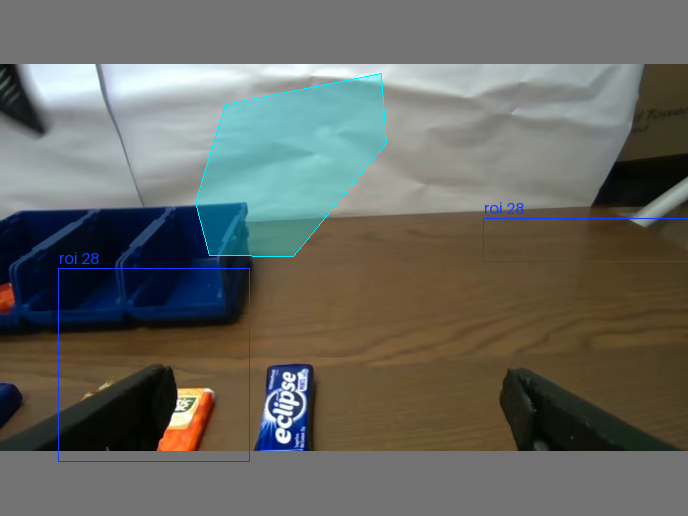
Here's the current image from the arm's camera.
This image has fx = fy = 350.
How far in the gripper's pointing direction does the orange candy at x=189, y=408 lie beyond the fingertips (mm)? about 108mm
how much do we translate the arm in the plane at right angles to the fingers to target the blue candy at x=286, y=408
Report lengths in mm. 44mm left; 146mm down
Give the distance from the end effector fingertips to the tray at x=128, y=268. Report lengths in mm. about 328mm
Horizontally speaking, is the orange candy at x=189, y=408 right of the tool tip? no
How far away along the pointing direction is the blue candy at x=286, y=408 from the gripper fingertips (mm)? about 104mm
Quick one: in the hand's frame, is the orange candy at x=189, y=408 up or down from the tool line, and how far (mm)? 153mm down
